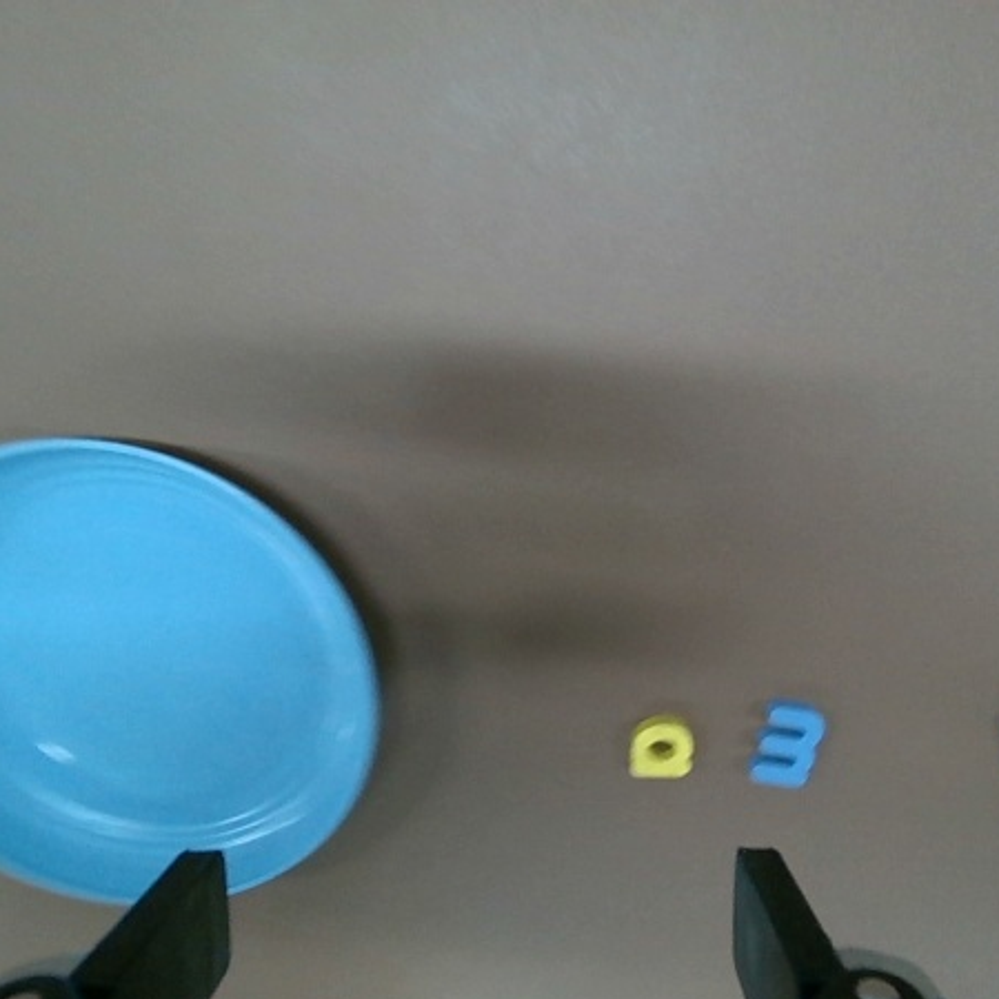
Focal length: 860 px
**Question:** how far is the blue plate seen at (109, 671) away from the gripper tips
(A) 0.382 meters (B) 0.242 meters
**Answer:** B

